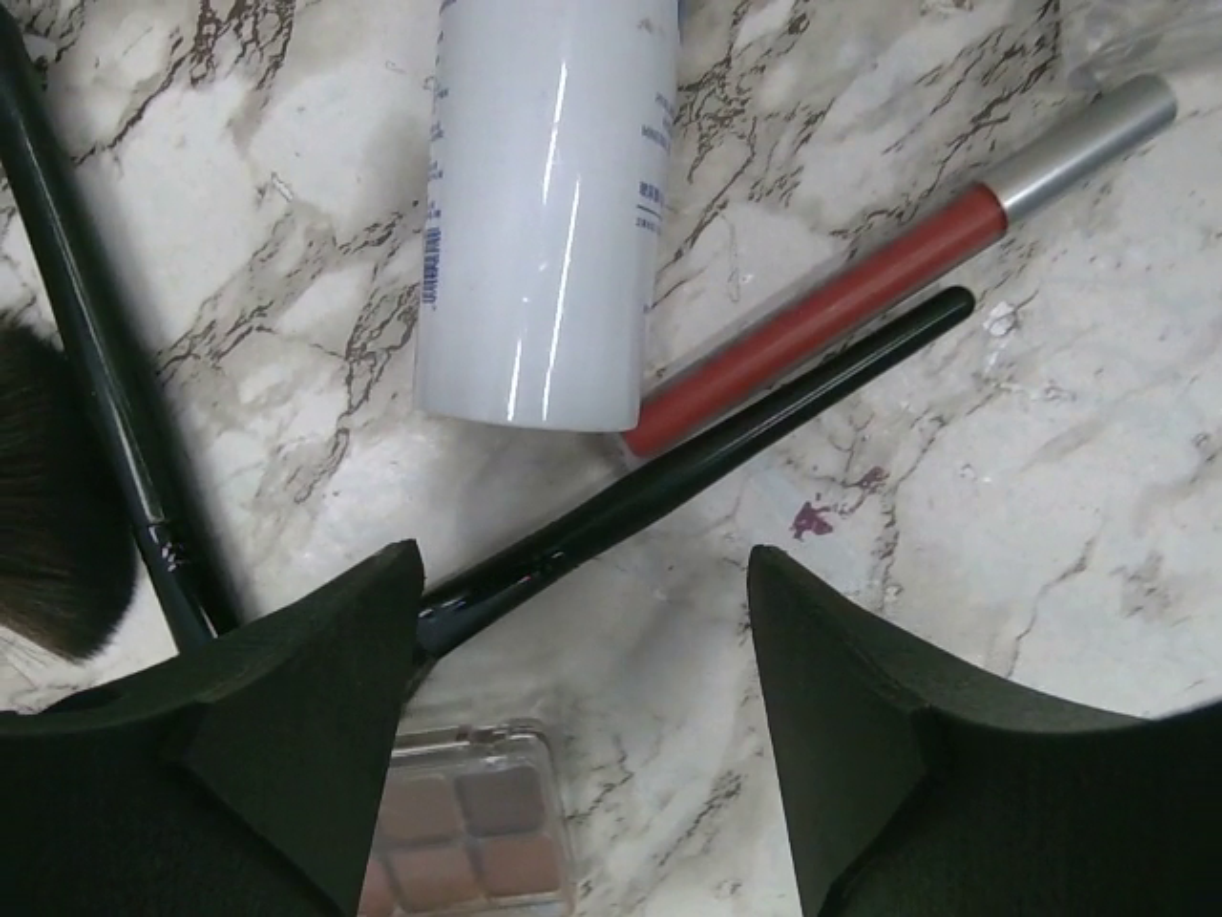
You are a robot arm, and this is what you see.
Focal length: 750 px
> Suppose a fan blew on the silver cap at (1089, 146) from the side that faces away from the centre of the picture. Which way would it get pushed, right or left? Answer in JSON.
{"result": "left"}
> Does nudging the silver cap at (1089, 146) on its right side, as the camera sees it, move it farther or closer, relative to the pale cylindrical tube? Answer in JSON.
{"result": "closer"}
